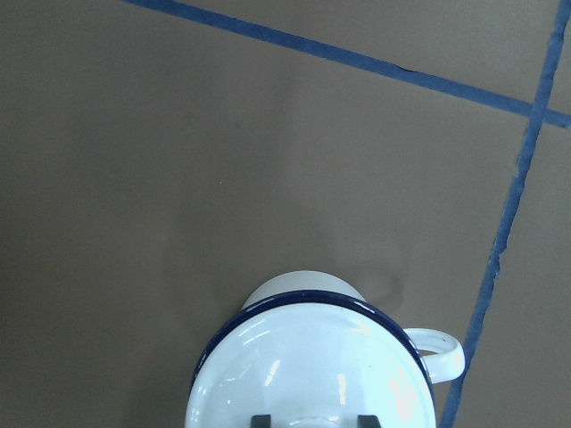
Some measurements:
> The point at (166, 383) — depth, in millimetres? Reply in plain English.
The camera sees the point at (166, 383) at a depth of 286 millimetres.
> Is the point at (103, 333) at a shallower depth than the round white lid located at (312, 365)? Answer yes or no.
no
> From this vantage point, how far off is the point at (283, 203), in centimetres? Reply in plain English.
The distance from the camera to the point at (283, 203) is 28 centimetres.
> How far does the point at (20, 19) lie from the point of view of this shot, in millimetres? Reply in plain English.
The estimated depth of the point at (20, 19) from the camera is 286 millimetres.
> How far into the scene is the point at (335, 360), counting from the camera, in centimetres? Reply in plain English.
Measured from the camera, the point at (335, 360) is 16 centimetres away.
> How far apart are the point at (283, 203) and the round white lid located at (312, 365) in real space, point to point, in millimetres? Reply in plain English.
Straight-line distance, the point at (283, 203) to the round white lid located at (312, 365): 139 millimetres.
